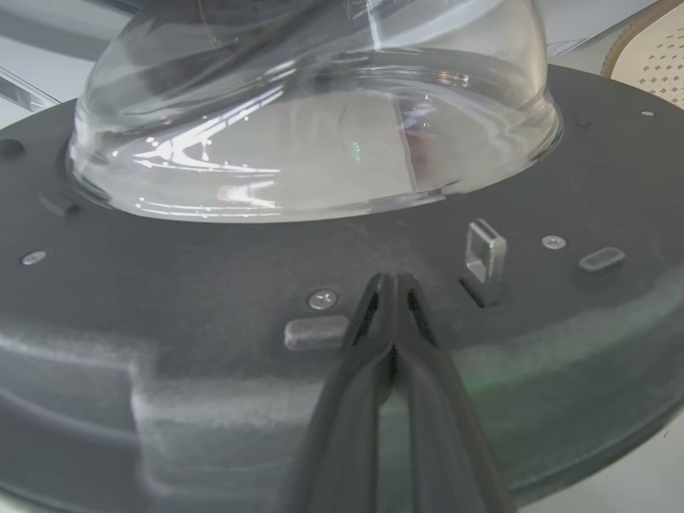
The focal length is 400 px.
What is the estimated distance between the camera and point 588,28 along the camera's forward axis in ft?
1.19

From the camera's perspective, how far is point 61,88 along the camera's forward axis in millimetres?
381

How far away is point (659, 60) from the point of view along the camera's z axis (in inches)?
13.05

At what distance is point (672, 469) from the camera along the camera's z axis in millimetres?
478

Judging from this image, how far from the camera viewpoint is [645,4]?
0.32 m

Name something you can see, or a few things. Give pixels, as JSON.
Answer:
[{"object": "bulging clear glass bowl", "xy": [313, 118]}]
